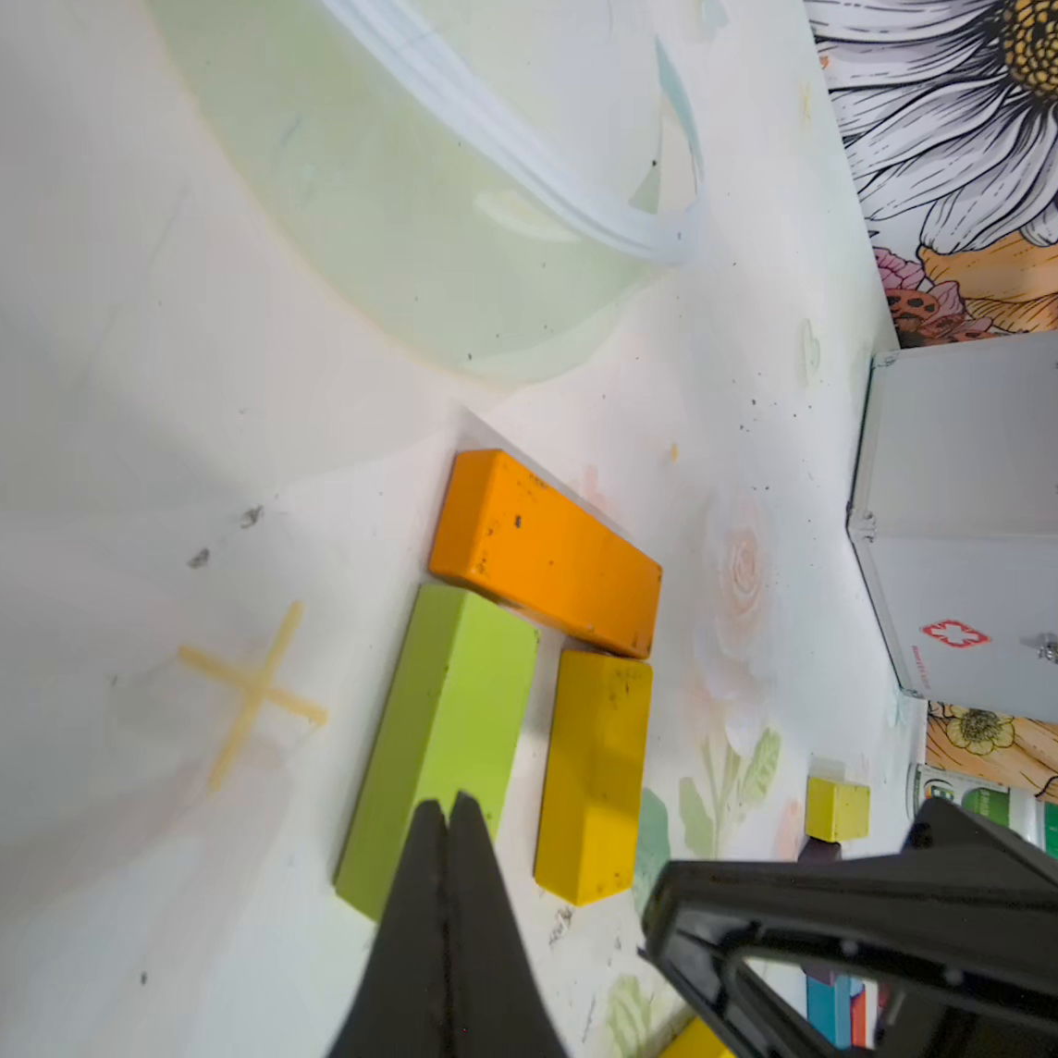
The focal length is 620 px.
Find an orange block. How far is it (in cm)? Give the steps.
Location: (524, 547)
Edges: (528, 610), (576, 504)
Apparent size = √((576 - 528)² + (610 - 504)²) = 116 px
True size ≈ 2.9 cm
Depth = focal length · true size / apparent size = 620 · 2.9 / 116 = 15.5 cm
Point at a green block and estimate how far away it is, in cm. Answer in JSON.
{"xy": [457, 701], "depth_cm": 12.9}
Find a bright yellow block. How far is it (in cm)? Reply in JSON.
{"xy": [833, 801], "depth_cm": 34.3}
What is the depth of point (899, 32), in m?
0.369
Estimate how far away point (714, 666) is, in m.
0.259
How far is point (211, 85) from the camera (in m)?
0.107
